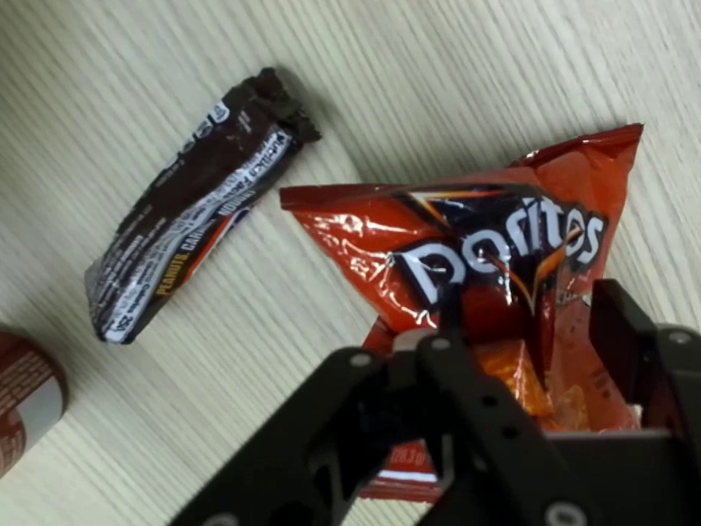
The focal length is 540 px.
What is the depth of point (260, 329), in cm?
24.4
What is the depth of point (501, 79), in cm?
20.7
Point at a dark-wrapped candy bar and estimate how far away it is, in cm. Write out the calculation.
Position in the image: (194, 210)
Opposite edges: (89, 314), (290, 96)
Apparent span = √((290 - 89)² + (314 - 96)²) = 297 px
Real span ≈ 11.6 cm
Depth = focal length · real span / apparent span = 540 · 11.6 / 297 = 21.1 cm
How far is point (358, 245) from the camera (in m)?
0.158
